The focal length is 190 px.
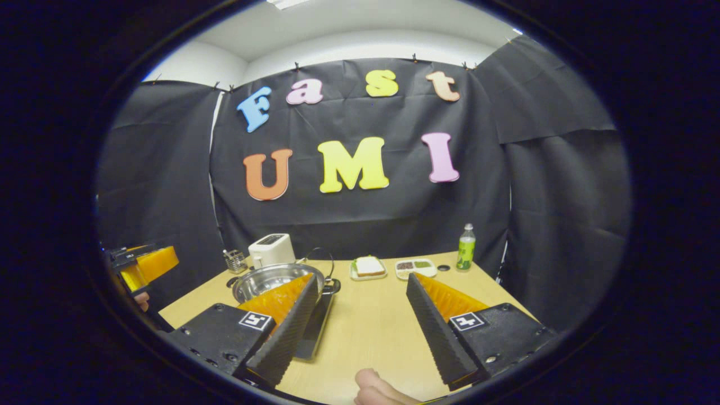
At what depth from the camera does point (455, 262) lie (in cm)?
64.3

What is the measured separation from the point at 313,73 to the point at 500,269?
6.096 ft

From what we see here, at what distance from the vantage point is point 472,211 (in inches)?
32.90

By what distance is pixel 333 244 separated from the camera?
914 millimetres

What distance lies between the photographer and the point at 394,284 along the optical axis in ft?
1.83

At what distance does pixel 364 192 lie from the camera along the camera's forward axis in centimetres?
88.8

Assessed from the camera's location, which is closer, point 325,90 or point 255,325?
point 255,325

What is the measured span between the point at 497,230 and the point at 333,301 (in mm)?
933

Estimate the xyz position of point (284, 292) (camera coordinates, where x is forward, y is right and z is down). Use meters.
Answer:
(0.107, -0.055, 0.069)

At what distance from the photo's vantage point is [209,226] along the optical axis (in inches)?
31.01

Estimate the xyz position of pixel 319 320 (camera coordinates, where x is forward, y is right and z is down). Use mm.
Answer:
(356, -103, 320)

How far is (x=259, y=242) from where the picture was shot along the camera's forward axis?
62.6 centimetres

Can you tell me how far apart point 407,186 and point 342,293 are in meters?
0.62

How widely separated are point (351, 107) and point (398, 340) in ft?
3.66

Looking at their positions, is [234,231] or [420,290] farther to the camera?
[234,231]

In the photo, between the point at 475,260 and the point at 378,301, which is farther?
the point at 475,260

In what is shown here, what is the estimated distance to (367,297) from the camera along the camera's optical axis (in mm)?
500

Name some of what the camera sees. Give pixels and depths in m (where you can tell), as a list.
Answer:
- sandwich [369,267]: 0.654 m
- thin wire bail [322,257]
- divided dish [414,267]: 0.641 m
- green bottle [465,247]: 0.540 m
